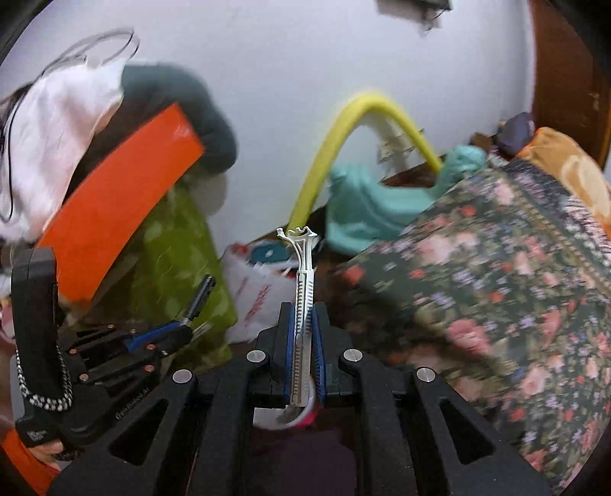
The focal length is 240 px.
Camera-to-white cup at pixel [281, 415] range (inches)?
22.0in

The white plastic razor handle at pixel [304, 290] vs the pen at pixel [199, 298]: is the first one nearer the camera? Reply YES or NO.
YES

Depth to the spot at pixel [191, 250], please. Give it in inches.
14.9in

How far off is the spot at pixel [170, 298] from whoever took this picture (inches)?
13.5in

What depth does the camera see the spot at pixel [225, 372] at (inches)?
2.7in

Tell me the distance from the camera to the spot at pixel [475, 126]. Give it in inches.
43.6in

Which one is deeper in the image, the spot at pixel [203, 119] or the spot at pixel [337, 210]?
The spot at pixel [337, 210]

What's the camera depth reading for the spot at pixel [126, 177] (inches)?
8.2in

